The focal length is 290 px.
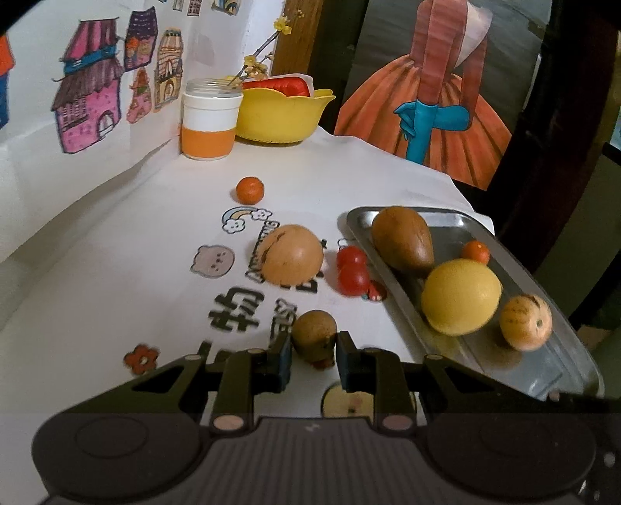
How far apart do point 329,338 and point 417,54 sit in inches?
33.72

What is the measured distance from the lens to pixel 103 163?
0.635 feet

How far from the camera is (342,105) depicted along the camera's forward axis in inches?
29.22

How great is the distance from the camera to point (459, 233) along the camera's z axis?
1.103 feet

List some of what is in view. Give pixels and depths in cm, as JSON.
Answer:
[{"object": "orange-and-white jar", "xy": [212, 120], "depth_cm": 32.3}, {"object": "tan round fruit", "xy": [291, 254], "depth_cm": 19.6}, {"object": "brown kiwi", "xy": [313, 330], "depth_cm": 14.9}, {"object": "small orange", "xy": [250, 190], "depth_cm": 28.0}, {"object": "tray", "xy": [458, 229], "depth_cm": 34.4}, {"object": "yellow bowl", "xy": [283, 112], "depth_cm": 38.8}]

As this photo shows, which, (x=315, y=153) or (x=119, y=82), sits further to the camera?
(x=315, y=153)

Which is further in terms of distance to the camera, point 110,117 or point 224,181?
point 224,181

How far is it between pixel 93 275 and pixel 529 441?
25.3cm

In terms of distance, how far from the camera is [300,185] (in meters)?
0.35

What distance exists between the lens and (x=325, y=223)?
0.30 meters

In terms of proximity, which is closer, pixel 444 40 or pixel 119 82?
pixel 119 82

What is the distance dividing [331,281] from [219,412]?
17.1 centimetres

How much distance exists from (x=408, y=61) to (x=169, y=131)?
2.300 ft

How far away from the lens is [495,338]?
0.698 feet

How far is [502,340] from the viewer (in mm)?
212

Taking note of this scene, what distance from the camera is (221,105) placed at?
313mm

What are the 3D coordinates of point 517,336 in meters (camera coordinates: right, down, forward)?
(0.167, 0.054, 0.188)

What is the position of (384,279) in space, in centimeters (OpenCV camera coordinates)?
(5.6, 0.8, 22.8)
